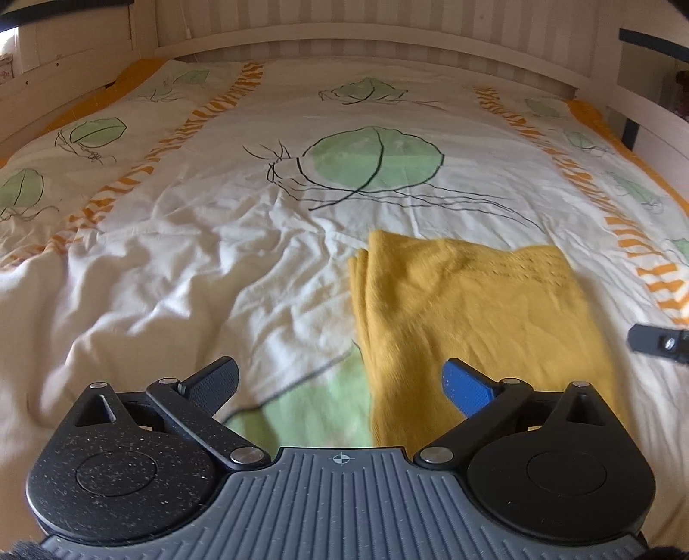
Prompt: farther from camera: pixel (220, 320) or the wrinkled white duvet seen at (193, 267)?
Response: the wrinkled white duvet seen at (193, 267)

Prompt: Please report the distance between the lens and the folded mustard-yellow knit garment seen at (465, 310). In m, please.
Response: 0.225 m

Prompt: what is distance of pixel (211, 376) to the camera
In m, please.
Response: 0.110 m

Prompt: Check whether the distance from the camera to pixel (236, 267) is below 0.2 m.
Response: no

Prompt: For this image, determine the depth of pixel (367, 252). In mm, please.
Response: 289 mm

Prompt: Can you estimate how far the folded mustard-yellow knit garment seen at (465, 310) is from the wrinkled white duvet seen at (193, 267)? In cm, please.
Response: 24.3 cm

